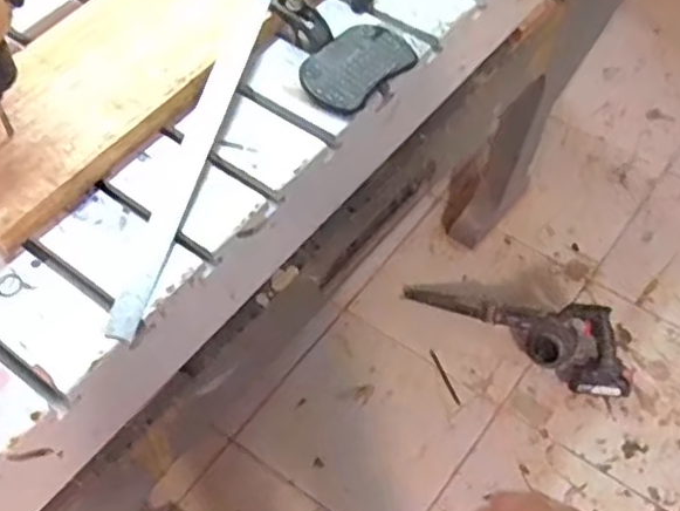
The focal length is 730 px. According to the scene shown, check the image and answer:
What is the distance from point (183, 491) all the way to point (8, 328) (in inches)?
30.39

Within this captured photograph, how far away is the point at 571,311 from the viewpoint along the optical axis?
58.66 inches

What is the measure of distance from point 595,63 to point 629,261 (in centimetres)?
58.6

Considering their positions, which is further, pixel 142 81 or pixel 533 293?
pixel 533 293

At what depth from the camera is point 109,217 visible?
0.765m

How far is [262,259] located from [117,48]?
29.7 cm

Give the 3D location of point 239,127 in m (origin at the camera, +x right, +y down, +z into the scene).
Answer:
(-0.116, -0.142, 0.841)

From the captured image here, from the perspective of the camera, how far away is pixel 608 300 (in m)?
1.674

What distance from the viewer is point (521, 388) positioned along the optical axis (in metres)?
1.528

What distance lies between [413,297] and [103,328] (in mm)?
1033

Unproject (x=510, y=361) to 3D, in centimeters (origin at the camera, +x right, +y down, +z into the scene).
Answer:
(36.1, 23.0, 157.6)

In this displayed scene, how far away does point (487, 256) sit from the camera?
1.734m

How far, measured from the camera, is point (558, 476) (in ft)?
4.687

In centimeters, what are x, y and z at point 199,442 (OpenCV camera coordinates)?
(-28.1, 37.4, 140.9)

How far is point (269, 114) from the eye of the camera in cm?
85.6

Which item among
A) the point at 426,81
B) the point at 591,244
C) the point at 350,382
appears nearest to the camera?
the point at 426,81

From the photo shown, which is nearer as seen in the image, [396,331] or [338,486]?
[338,486]

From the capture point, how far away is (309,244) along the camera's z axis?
945 mm

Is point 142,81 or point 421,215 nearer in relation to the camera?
point 142,81

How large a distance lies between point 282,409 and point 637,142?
1.145 metres

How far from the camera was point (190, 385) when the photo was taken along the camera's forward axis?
82.5cm

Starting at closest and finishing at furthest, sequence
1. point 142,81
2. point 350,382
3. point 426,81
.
point 142,81 < point 426,81 < point 350,382

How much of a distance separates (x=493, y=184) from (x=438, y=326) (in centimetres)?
36.8
